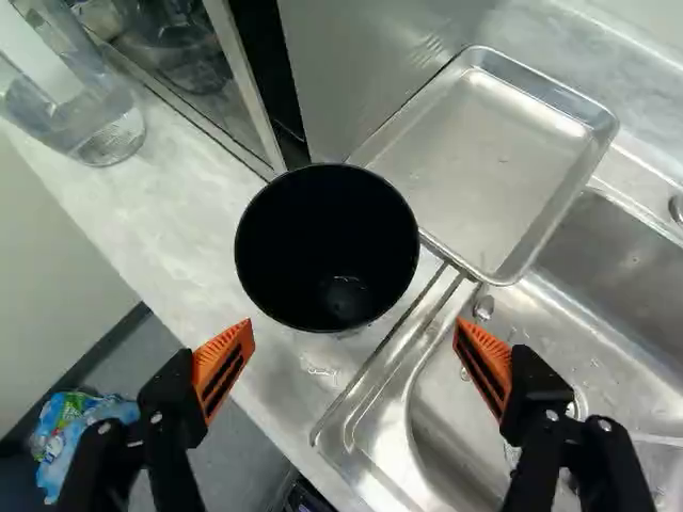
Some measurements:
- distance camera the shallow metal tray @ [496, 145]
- Its depth is about 34.5 centimeters.
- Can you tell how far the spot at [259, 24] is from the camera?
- 13.4 centimeters from the camera.
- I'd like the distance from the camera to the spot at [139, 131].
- The spot at [139, 131] sits about 33.6 centimeters away.
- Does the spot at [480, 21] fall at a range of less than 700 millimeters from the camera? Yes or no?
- yes
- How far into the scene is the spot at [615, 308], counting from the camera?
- 41.6 centimeters.
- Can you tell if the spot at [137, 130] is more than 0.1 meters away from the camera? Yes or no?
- yes
